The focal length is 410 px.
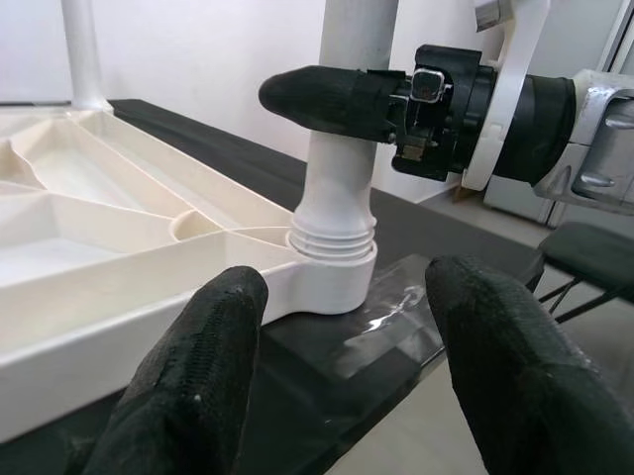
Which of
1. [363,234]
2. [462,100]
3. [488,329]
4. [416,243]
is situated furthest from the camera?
[416,243]

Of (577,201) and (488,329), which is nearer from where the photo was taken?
(488,329)

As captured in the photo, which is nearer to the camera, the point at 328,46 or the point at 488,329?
the point at 488,329

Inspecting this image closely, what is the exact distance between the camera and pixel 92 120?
1.683 feet

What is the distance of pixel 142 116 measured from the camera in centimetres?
68.0

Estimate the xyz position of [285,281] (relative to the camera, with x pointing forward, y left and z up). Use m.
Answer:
(0.228, 0.018, -0.025)

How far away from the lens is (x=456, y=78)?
166 mm

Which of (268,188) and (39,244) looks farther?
(268,188)

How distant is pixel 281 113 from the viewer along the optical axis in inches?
8.09

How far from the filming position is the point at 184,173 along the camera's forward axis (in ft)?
1.213

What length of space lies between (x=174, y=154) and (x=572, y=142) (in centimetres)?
32.7

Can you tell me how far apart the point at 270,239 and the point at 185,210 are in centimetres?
6.4

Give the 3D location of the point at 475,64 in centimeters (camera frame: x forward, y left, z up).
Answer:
(16.5, -6.4, 7.0)

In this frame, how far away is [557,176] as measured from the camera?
0.174m

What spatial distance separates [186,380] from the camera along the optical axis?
0.060m

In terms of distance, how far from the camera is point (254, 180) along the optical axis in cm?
45.5

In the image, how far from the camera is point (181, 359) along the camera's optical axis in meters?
0.063

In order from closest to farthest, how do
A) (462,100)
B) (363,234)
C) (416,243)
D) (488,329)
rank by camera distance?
(488,329) < (462,100) < (363,234) < (416,243)

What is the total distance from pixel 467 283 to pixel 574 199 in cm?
12.9

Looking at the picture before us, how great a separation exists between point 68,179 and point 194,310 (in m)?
0.366

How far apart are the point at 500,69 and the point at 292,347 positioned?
0.543 feet

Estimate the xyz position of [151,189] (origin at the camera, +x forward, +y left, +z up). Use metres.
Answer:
(0.317, 0.131, 0.037)

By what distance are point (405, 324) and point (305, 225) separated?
3.46 inches
